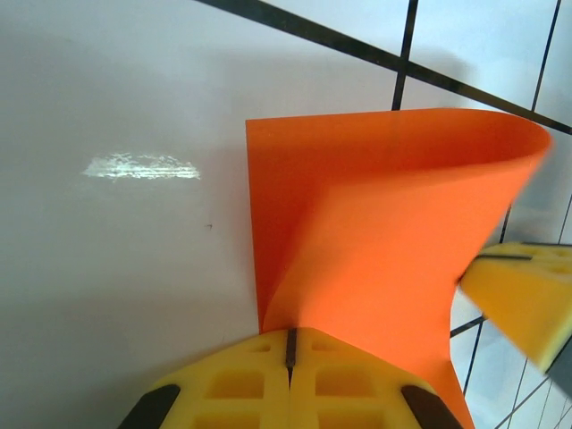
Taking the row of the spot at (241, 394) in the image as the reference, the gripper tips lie above it.
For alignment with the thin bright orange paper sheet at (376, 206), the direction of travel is right.
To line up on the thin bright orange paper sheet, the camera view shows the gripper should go up.
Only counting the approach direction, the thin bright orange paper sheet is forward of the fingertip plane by 15 mm.
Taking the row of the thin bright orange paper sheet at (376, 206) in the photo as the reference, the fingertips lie below it.
